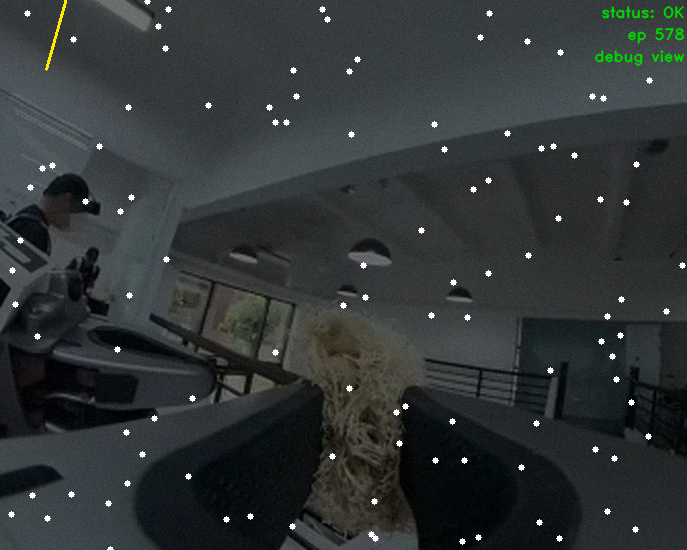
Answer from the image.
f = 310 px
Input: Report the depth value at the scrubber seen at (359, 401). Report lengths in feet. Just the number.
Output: 0.3
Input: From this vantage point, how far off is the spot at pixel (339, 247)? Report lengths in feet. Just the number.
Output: 19.1
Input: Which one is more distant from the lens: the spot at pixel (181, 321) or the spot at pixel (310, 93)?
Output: spot at pixel (181, 321)
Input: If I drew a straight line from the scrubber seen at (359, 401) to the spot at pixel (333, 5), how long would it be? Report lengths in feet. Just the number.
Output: 8.9
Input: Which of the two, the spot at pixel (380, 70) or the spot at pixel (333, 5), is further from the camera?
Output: spot at pixel (333, 5)
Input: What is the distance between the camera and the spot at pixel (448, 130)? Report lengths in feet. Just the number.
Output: 4.0
